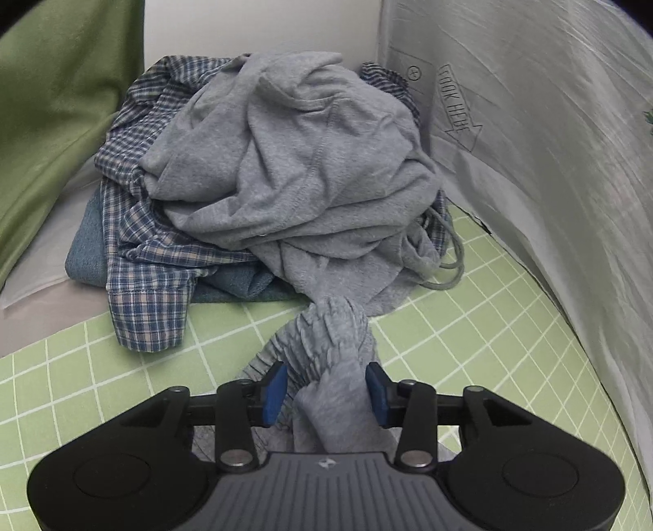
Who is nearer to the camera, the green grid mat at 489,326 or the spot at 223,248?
spot at 223,248

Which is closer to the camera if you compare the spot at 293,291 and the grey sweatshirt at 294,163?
grey sweatshirt at 294,163

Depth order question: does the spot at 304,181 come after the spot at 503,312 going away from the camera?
nope

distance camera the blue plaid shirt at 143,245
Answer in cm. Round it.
19

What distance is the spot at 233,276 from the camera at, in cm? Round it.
22

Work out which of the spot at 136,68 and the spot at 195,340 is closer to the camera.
spot at 195,340

